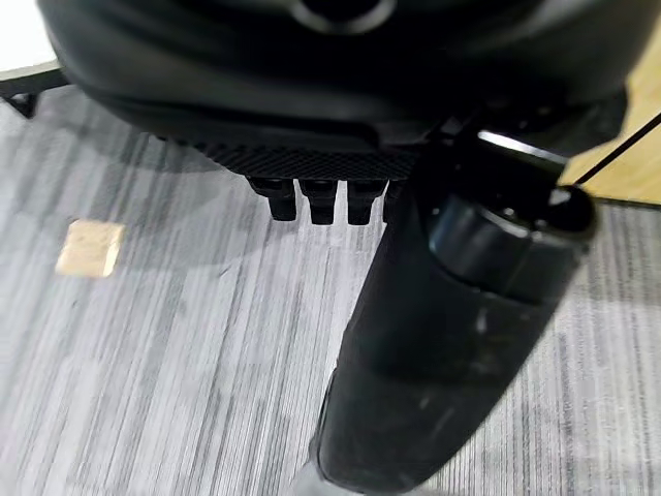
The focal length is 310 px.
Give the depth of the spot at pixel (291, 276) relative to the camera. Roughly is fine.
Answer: approx. 64 centimetres
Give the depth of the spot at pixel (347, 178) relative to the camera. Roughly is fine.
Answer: approx. 8 centimetres
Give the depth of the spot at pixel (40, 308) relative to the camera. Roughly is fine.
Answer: approx. 64 centimetres
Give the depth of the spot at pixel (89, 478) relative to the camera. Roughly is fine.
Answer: approx. 55 centimetres
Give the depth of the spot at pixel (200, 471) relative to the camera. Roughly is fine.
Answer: approx. 55 centimetres
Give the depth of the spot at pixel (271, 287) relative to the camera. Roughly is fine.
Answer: approx. 63 centimetres
